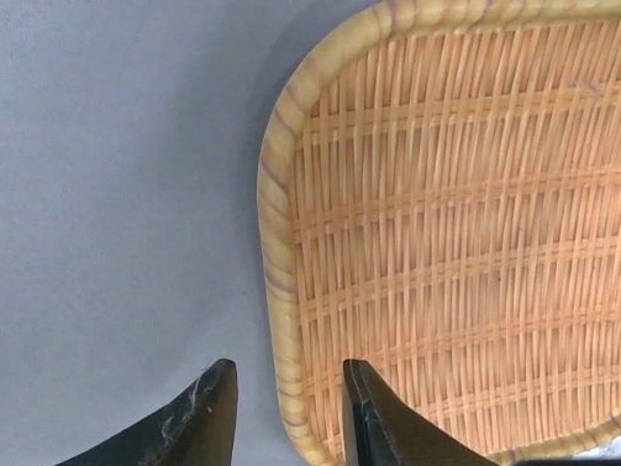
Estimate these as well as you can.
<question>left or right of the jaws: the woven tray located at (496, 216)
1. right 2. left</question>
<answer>1.</answer>
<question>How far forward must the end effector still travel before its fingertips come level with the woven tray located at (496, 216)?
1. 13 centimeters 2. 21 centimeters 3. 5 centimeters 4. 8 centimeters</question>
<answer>4.</answer>
